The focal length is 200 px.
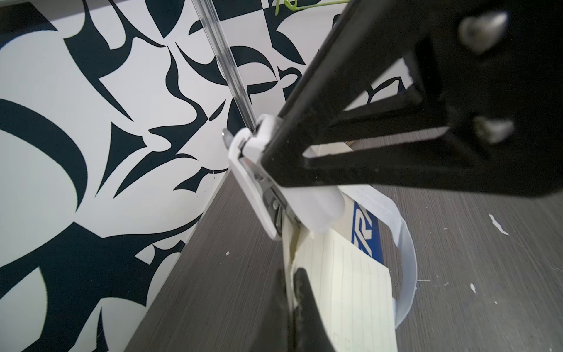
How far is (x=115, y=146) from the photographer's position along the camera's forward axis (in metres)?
0.32

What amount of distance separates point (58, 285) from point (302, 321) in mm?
387

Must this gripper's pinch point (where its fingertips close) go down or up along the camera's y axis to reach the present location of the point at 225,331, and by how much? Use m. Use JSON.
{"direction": "down", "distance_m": 0.180}

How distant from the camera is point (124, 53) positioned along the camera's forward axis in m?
0.33

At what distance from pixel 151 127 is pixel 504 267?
0.61 m

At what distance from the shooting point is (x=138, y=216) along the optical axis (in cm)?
35.9

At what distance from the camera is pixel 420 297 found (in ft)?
0.89

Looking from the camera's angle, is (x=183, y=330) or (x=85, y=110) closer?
(x=85, y=110)

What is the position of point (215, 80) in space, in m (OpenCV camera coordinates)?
(-0.198, -0.228, 0.541)

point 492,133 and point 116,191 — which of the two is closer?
point 492,133

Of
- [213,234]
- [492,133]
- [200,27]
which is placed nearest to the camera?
[492,133]

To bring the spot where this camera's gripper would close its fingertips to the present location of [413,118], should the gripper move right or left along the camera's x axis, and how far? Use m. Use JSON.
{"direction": "right", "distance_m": 0.053}

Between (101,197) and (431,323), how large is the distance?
501 millimetres

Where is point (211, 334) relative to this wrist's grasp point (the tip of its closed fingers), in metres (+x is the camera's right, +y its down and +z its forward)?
(-0.115, 0.185, 0.203)

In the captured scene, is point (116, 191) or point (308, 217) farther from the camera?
point (116, 191)

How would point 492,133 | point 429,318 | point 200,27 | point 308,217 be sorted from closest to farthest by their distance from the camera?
1. point 492,133
2. point 308,217
3. point 429,318
4. point 200,27

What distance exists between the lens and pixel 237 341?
0.937ft

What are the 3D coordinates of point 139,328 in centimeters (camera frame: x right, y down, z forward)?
(-24.8, 25.0, 32.9)

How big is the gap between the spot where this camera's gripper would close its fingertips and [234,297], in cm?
29.0

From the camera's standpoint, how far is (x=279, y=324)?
64 mm

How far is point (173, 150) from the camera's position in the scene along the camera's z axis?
1.393 ft

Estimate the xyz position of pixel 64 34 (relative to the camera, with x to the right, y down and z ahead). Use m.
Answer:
(-0.304, -0.171, 0.268)

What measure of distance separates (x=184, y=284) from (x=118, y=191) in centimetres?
19.3

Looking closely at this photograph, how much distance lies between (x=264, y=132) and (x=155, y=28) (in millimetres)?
461

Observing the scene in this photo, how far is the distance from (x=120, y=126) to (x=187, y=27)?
273mm

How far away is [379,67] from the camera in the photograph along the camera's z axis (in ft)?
0.15

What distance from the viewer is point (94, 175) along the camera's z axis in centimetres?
30.0
